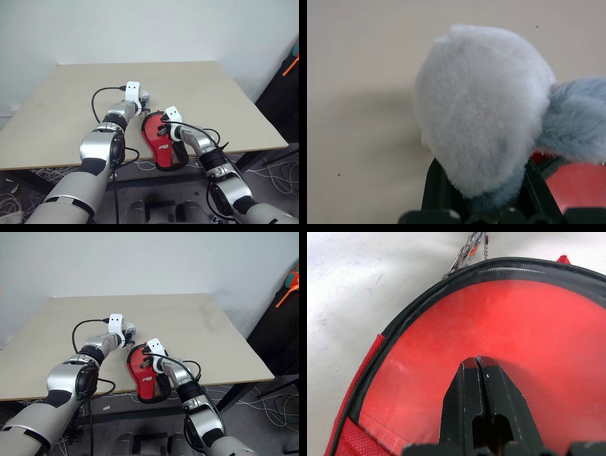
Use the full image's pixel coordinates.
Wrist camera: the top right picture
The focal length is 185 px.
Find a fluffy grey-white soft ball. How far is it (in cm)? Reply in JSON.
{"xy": [482, 108], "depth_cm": 6.0}
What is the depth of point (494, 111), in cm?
5.9
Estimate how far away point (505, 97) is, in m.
0.059
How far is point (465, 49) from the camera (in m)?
0.068
